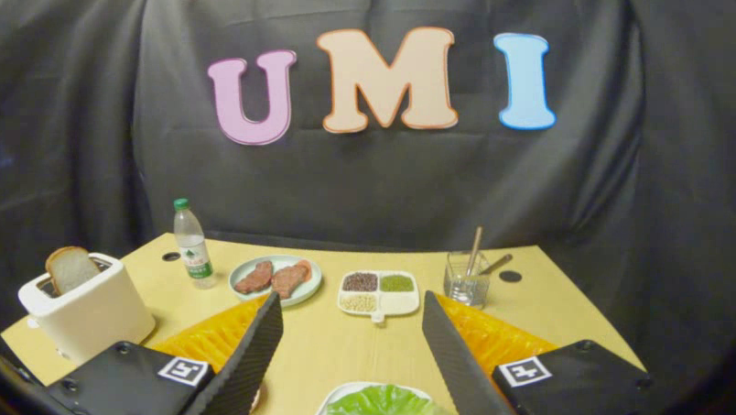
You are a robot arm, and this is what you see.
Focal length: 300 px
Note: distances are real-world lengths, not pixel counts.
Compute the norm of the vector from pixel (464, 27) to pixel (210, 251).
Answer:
103.0cm
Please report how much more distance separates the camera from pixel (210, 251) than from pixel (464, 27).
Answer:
12.3cm
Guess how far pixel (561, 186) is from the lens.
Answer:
74.7cm
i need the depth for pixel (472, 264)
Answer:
52.9cm
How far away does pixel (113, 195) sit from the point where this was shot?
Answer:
77.0cm
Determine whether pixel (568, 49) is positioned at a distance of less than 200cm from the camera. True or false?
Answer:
true
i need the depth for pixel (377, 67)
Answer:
72.2cm
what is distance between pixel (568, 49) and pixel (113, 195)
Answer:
158.4cm
